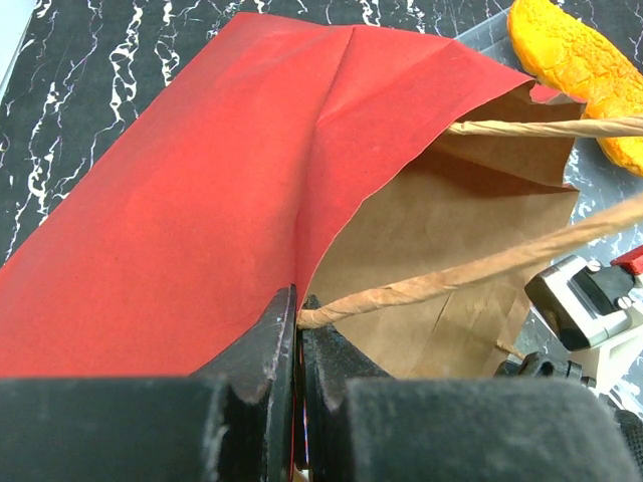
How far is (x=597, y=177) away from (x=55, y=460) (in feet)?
1.587

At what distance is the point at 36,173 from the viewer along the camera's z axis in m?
0.396

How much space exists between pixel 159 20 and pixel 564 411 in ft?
1.788

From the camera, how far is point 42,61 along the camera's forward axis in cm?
44.4

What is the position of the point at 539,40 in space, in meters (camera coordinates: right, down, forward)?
(0.214, -0.198, 0.435)

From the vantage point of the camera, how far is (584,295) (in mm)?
213

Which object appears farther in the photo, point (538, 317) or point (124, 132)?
point (124, 132)

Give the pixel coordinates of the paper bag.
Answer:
[188,211]

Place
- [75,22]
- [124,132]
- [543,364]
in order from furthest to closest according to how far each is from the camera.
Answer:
1. [75,22]
2. [124,132]
3. [543,364]

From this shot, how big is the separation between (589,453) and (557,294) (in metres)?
0.209

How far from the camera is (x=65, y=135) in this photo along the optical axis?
1.354ft

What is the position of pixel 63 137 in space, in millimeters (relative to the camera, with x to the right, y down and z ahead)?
(-251, -101, 411)

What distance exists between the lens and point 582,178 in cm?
41.7

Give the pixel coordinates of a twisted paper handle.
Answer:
(509,263)

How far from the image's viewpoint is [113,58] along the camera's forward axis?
0.449m

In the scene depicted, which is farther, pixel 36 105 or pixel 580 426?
pixel 36 105

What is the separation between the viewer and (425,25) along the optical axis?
483 millimetres

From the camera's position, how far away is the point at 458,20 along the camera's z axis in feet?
1.598

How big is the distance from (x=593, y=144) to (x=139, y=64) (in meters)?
0.466
